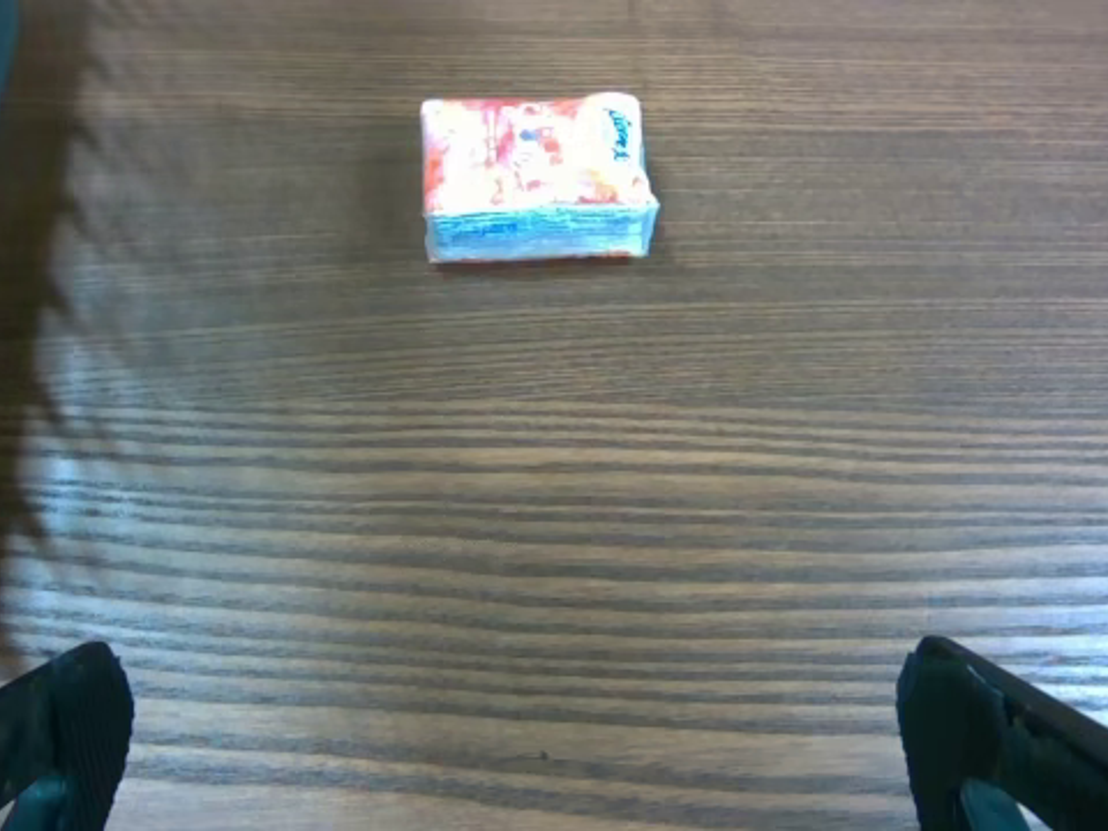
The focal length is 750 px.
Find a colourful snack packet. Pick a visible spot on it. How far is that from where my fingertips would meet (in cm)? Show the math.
Where the fingertips would meet: at (513, 682), depth ≈ 9.5 cm
Colourful snack packet: at (541, 195), depth ≈ 23.5 cm
Forward = object depth − fingertip depth = 23.5 − 9.5 = 14.0 cm
Right of the fingertips ≈ 0.7 cm
Down from the fingertips ≈ -10.3 cm
Straight-line distance = √(forward² + right² + down²) = √(14.0² + 0.7² + (-10.3)²) = 17.4 cm
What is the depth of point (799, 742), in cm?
19.5
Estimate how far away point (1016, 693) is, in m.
0.078
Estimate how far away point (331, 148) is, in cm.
27.7
